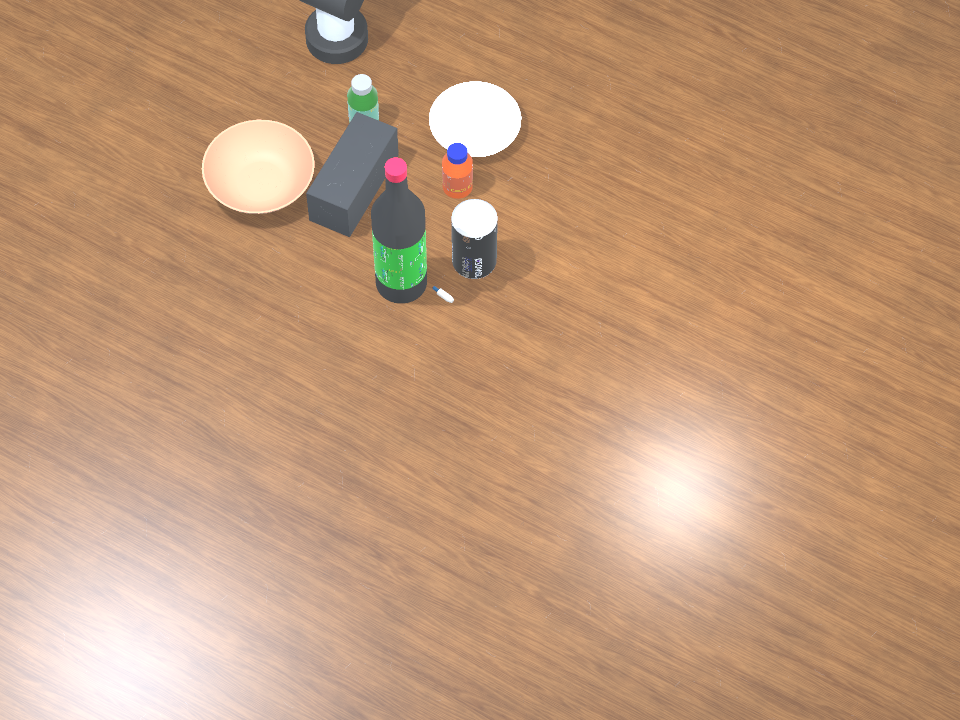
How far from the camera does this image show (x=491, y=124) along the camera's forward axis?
11.426 ft

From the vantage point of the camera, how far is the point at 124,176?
3.44 metres

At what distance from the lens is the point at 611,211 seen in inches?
134.29

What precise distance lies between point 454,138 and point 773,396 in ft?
2.10

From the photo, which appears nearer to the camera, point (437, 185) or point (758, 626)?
point (758, 626)

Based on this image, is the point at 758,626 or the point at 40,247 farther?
the point at 40,247

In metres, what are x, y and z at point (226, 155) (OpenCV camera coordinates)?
(-0.383, -0.309, 3.434)

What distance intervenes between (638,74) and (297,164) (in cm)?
55.3

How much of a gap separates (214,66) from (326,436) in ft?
2.22

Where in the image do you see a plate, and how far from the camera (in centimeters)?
(475, 118), 348.8 centimeters

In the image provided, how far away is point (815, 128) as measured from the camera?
348.6 cm

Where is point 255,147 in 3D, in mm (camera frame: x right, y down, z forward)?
(-341, -322, 3449)

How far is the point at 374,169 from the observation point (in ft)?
11.05

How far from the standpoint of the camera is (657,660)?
3061 mm

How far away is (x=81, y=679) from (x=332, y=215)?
779 millimetres

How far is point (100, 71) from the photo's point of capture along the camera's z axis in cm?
353.3

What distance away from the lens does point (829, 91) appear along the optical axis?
11.550 ft
